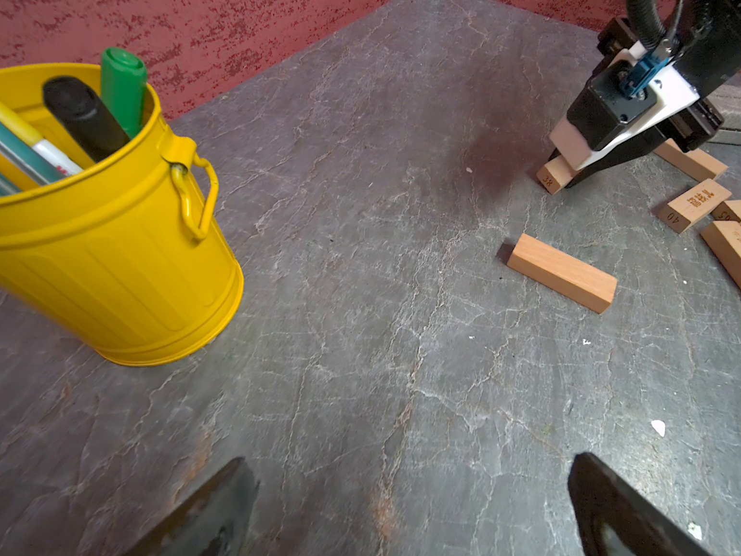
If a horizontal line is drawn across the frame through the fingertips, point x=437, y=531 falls below it.
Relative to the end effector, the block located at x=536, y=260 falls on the right.
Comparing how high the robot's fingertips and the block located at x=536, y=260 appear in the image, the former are lower.
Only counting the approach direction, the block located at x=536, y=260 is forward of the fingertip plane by 17 cm.
